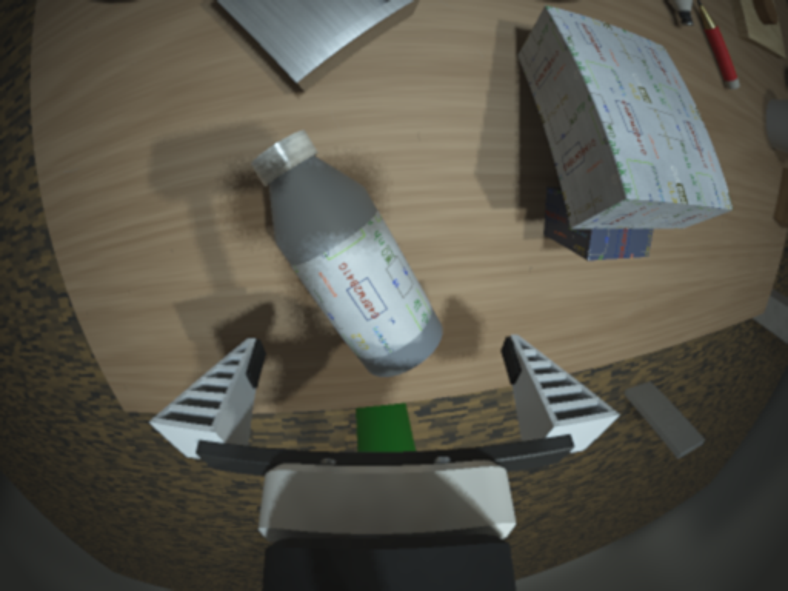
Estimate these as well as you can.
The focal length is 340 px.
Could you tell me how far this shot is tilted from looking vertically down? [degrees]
26 deg.
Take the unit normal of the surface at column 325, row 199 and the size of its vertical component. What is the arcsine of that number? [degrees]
54 deg.
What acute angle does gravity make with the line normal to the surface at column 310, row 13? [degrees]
0 deg.
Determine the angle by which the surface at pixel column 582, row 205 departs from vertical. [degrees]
0 deg.
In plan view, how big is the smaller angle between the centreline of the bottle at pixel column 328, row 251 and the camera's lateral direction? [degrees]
62 deg.
